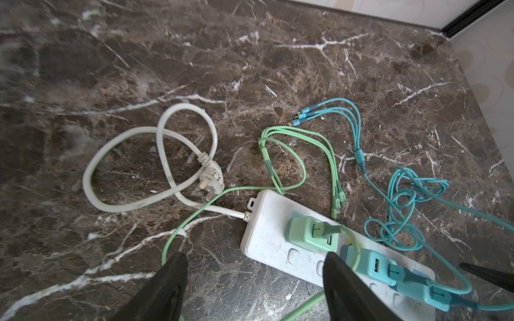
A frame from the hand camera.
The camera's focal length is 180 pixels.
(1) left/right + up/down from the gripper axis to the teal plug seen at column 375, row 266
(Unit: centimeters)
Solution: Right 13.7 centimeters / down 10.4 centimeters.
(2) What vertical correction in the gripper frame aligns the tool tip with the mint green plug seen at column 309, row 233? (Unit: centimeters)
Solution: Down 5.9 centimeters.
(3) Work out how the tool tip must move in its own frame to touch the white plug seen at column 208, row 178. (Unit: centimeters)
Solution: Left 5.6 centimeters / down 2.8 centimeters / forward 12.2 centimeters.
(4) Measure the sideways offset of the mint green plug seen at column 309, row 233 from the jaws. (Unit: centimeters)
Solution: Right 5.6 centimeters.
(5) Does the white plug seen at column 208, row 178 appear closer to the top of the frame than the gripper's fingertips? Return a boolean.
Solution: True.
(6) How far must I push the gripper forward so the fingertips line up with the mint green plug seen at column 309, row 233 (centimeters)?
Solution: 7.1 centimeters.
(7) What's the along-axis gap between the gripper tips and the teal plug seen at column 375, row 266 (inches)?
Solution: 2.7 inches.
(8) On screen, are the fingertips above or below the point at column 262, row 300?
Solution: Above.
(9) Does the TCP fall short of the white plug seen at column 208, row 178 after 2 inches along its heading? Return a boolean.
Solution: True
